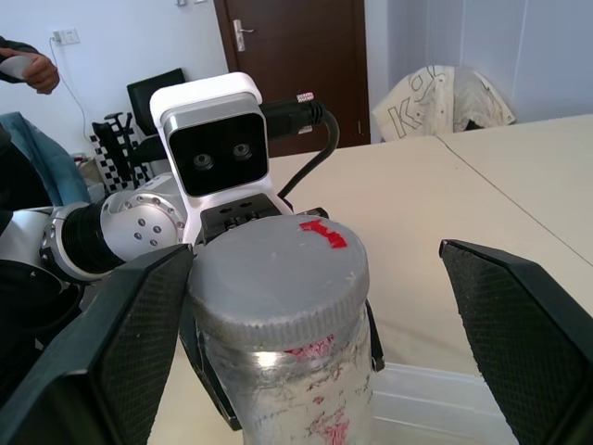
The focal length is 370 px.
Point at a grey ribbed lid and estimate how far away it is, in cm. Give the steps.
Location: (272, 287)
Edges: (194, 303), (367, 262)
Apparent span = sqrt((367 - 194)**2 + (303 - 262)**2) = 178 px
Actual span ~ 4.4 cm
Distance from the camera = focal length * actual span / apparent span = 370 * 4.4 / 178 = 9.1 cm
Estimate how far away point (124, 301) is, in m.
0.07
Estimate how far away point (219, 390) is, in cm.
11.4
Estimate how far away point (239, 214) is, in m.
0.17
